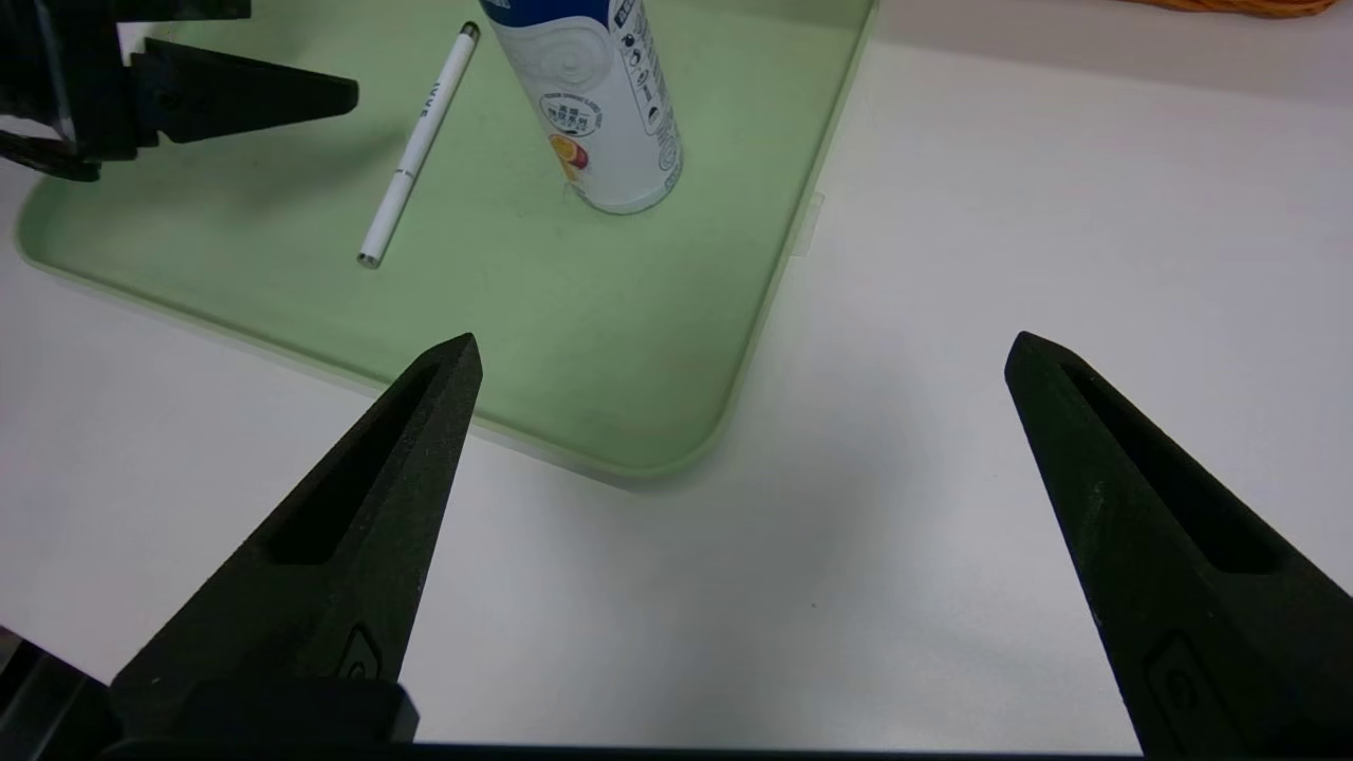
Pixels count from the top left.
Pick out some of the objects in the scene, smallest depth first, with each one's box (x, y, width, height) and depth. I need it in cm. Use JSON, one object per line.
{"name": "white can", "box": [480, 0, 204, 214], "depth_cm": 21.8}
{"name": "green tray", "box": [18, 0, 856, 476], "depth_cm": 27.8}
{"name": "white pen", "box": [357, 22, 123, 246], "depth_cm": 31.1}

